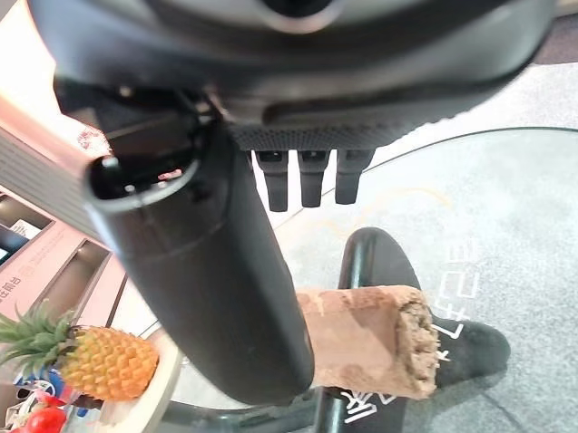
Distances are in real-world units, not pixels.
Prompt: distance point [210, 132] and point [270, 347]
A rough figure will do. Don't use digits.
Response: Seven centimetres

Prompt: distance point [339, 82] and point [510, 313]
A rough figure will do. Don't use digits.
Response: Fifty-nine centimetres

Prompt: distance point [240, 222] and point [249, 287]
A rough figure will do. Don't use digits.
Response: Two centimetres

